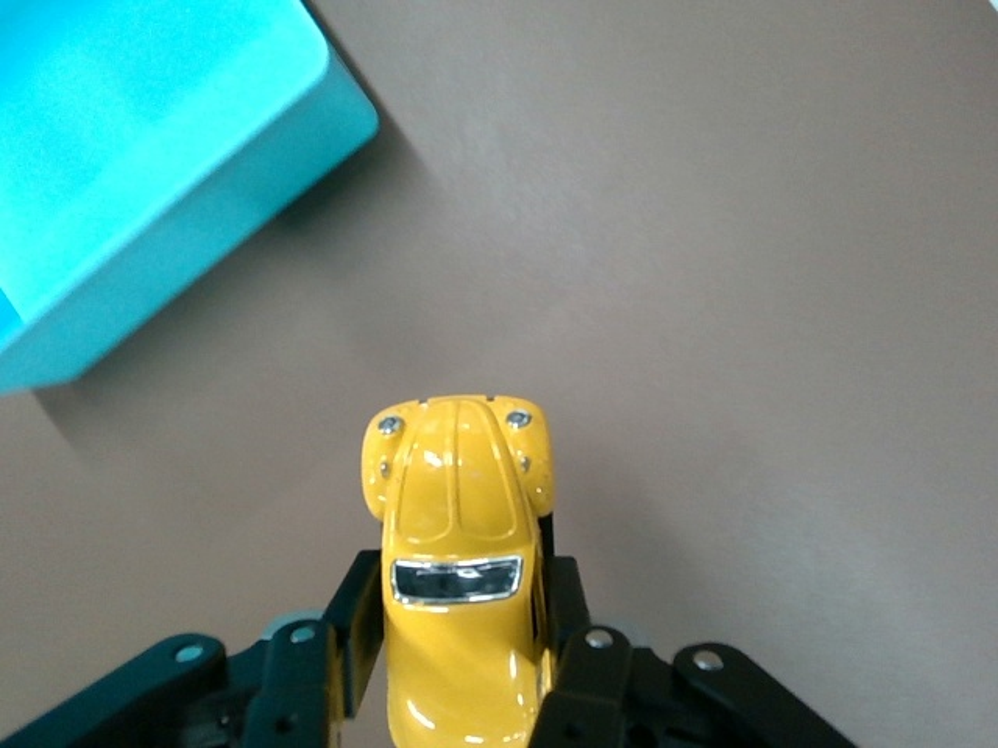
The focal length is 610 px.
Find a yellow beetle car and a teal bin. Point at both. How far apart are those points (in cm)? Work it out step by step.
Yellow beetle car: pixel (459, 483), depth ≈ 14.2 cm
Teal bin: pixel (164, 123), depth ≈ 41.0 cm
Difference in the image plane ≈ 29.9 cm
Depth difference = 41.0 − 14.2 = 26.8 cm
Total distance = √(difference in the image plane² + depth difference²) = √(29.9² + 26.8²) = 40.2 cm
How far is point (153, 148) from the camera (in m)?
0.413
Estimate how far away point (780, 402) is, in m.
0.366
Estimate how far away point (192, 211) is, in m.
0.327
